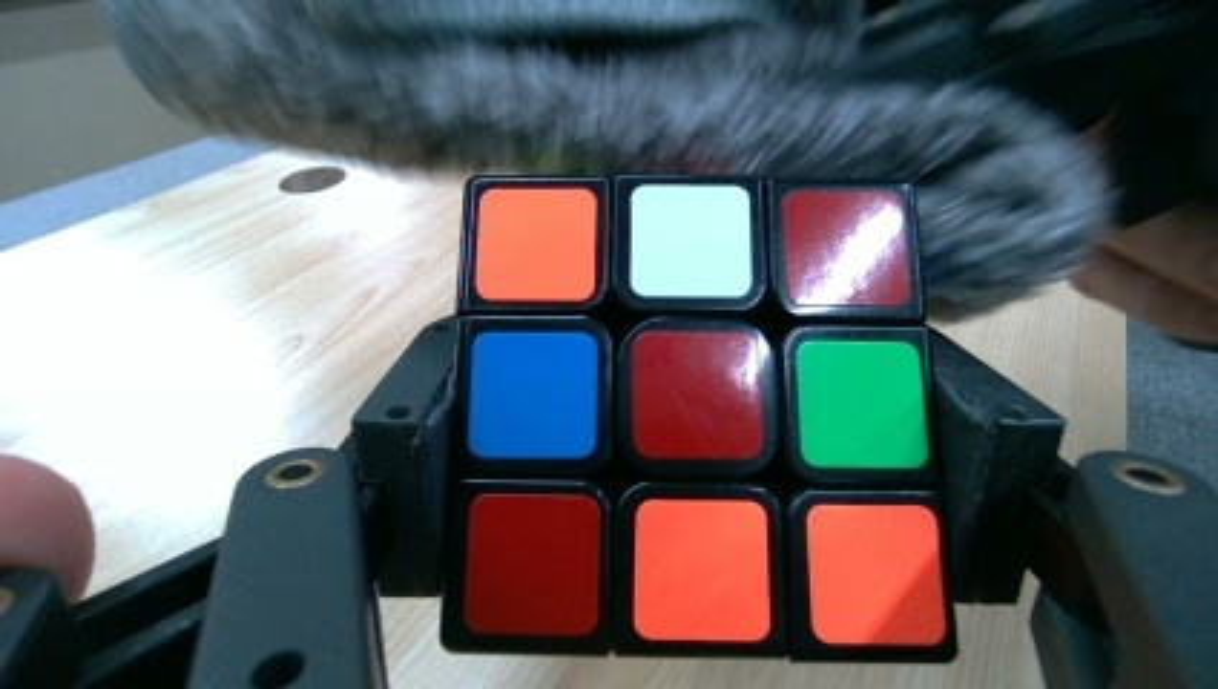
the puzzle cube width estimate ... 6 centimetres
